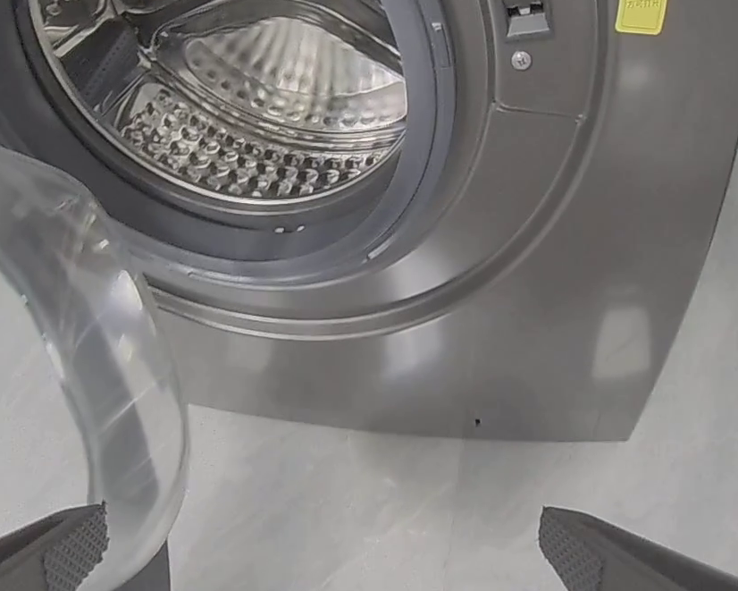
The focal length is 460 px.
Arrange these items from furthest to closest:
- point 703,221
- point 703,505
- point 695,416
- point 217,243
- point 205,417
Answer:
point 205,417 → point 695,416 → point 703,505 → point 217,243 → point 703,221

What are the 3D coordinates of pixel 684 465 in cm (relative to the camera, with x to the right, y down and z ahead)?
(34.5, 18.3, 44.4)

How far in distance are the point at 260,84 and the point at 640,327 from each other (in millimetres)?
461

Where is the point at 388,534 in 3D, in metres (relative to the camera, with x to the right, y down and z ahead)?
(0.026, 0.269, 0.497)

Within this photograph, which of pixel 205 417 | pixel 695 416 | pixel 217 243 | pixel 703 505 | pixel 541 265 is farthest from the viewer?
pixel 205 417

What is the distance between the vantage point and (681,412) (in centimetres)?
48.0

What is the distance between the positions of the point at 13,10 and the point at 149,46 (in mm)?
310

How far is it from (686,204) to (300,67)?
42.4cm

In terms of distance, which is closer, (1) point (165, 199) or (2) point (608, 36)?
(2) point (608, 36)

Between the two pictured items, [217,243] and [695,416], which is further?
[695,416]

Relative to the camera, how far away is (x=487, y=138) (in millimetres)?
213

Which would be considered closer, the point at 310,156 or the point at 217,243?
the point at 217,243

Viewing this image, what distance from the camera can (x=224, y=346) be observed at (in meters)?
0.443

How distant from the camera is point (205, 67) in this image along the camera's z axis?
50.8 cm

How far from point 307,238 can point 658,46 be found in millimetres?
251

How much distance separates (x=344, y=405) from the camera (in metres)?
0.497

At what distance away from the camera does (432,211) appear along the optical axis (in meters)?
0.256

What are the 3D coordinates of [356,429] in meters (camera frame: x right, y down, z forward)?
(-0.014, 0.162, 0.553)

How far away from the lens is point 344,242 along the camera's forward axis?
0.294 metres

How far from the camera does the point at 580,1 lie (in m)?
0.152

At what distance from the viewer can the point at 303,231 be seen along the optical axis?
347 mm

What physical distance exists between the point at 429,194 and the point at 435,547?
40.1 cm

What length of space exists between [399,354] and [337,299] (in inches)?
3.13
